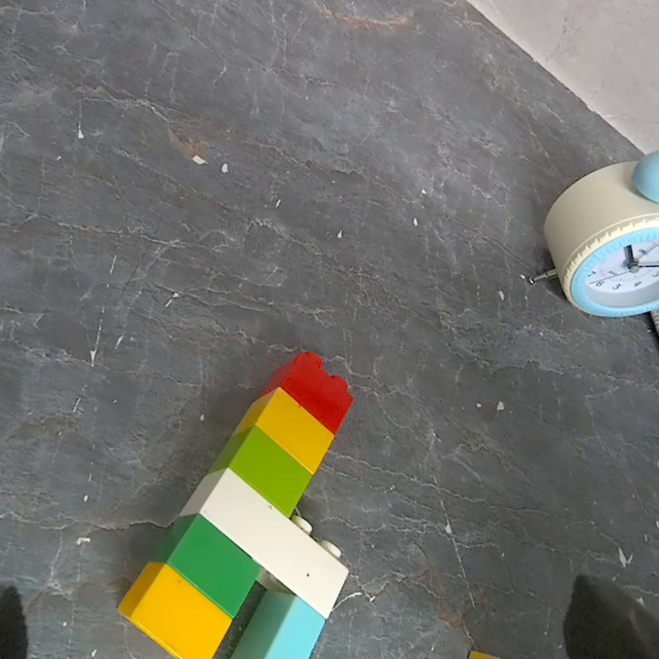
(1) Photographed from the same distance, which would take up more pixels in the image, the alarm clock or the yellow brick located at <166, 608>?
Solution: the alarm clock
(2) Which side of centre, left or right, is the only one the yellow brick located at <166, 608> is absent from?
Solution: right
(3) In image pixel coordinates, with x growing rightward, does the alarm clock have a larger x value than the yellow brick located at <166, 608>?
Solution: yes
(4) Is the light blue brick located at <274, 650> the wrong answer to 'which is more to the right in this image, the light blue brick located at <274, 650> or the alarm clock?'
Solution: yes
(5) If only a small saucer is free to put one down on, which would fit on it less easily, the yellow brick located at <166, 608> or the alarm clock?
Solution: the alarm clock
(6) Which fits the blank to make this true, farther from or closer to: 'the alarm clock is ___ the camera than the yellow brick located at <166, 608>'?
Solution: farther from
